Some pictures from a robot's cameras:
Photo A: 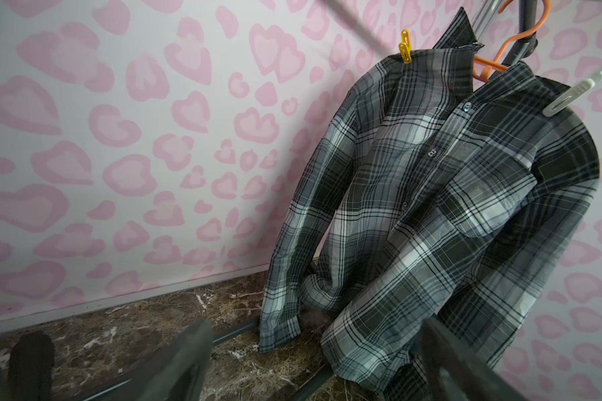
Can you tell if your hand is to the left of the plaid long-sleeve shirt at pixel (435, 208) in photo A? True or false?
true
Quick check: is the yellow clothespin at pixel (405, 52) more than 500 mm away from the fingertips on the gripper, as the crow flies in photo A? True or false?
false
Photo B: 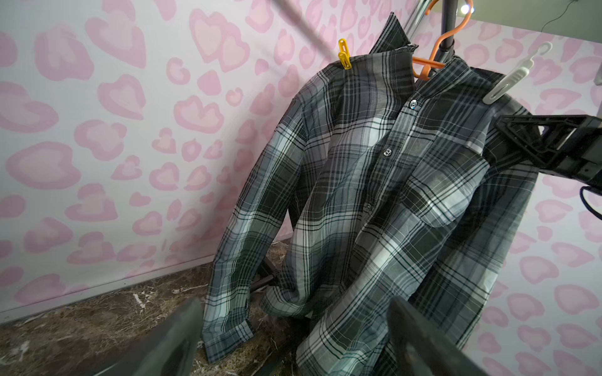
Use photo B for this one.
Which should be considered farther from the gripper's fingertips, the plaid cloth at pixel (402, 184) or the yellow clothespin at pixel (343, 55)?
yellow clothespin
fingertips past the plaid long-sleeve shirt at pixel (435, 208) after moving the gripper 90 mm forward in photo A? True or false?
false
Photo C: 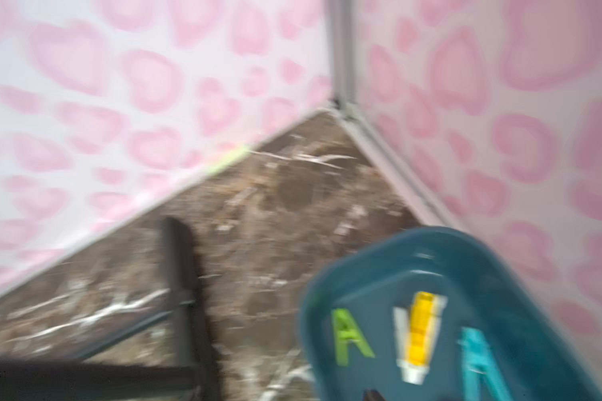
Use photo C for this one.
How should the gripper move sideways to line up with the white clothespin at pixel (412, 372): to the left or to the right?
right
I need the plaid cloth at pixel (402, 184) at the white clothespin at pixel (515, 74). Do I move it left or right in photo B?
right
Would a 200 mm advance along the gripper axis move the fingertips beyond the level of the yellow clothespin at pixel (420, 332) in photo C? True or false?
true
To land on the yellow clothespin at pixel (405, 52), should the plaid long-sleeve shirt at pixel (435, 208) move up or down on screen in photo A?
up
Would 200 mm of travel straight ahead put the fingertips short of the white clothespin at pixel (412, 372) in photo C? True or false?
false
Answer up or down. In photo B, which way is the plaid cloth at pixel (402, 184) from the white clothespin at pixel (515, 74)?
down
